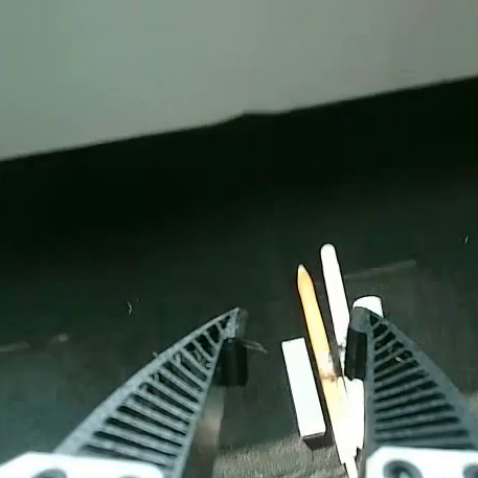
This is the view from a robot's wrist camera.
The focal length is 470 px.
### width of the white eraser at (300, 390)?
Maybe 1.7 cm.

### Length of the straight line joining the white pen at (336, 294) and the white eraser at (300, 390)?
Close to 7.0 cm.

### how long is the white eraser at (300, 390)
6.2 cm, roughly.

